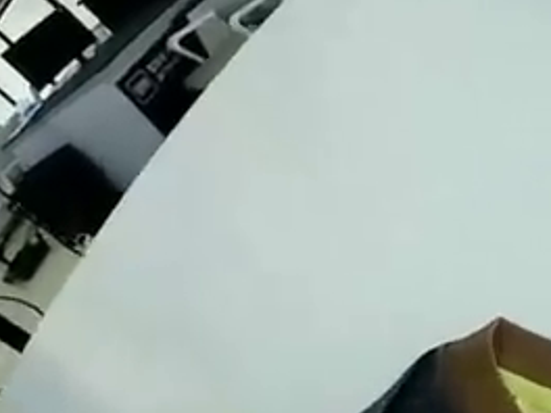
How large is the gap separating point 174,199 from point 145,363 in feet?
0.58

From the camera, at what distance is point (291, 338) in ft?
0.69

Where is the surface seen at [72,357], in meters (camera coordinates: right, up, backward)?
(-0.157, -0.114, -0.300)

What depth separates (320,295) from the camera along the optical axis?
0.22 m

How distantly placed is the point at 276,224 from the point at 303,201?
0.02 metres

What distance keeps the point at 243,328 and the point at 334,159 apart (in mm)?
137

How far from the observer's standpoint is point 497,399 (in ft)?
0.43

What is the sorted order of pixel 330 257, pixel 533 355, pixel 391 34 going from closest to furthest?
pixel 533 355 → pixel 330 257 → pixel 391 34

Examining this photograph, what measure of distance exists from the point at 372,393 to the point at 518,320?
7.0 cm

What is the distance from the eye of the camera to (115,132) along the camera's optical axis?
1.97m

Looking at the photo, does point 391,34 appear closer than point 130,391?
No

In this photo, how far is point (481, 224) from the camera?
202 mm

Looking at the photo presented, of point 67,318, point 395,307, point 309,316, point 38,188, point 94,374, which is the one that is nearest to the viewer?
point 395,307

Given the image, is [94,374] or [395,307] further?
[94,374]

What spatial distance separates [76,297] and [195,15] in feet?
6.36

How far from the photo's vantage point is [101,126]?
1.97 metres

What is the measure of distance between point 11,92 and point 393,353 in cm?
557.3

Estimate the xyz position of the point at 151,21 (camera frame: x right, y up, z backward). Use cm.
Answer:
(-55.2, 95.7, -201.9)

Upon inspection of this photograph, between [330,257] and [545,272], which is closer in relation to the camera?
[545,272]

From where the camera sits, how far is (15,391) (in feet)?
1.02

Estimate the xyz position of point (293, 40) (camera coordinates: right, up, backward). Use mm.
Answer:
(31, 220, -554)

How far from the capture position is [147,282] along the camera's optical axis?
1.040ft

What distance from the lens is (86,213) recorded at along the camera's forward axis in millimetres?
2289
